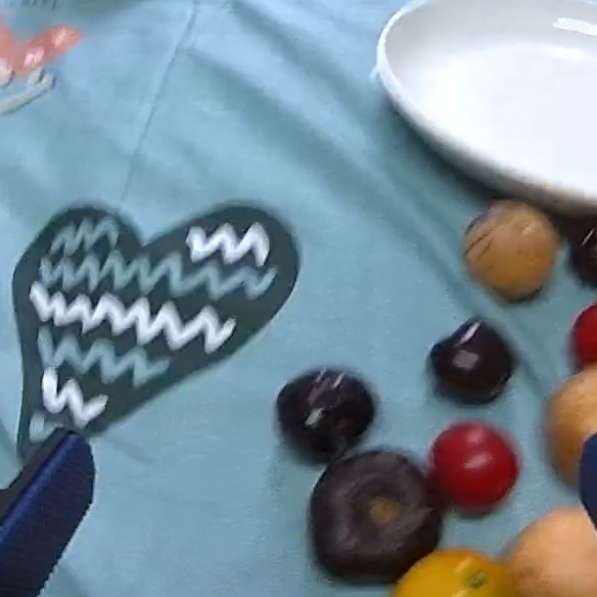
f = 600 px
1. Which direction, right or left, is a sideways-moving arm going if it passes over the yellow fruit at (570, 581) before the dark purple fruit at (325, 409)?
Left.
2. Sorting the image centre and the yellow fruit at (570, 581) by x descending, which comes first, the object or the centre?
The object.
